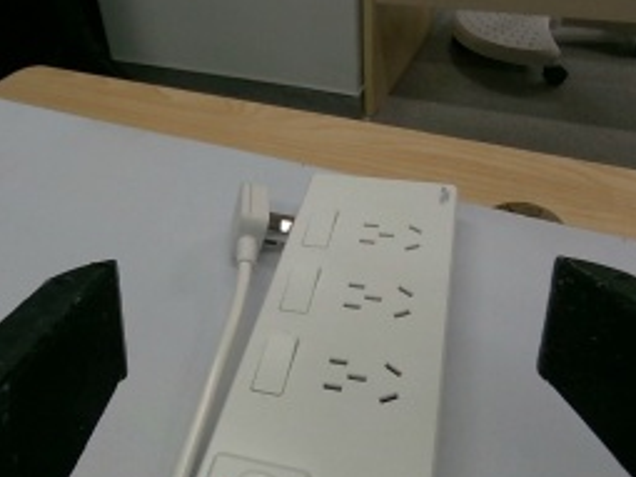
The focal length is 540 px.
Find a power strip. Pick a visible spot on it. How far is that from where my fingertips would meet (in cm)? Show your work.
Where the fingertips would meet: pixel (328, 283), depth: about 11.2 cm
Power strip: pixel (315, 475), depth: about 19.8 cm
Ahead = object depth - fingertip depth = 19.8 - 11.2 = 8.6 cm
Right of the fingertips: about 0.2 cm
Down from the fingertips: about 7.5 cm
Distance = sqrt(ahead^2 + right^2 + down^2) = sqrt(8.6^2 + 0.2^2 + 7.5^2) = 11.4 cm
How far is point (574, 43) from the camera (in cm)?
173.2
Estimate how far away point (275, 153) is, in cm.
42.9
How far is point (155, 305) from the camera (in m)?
0.30
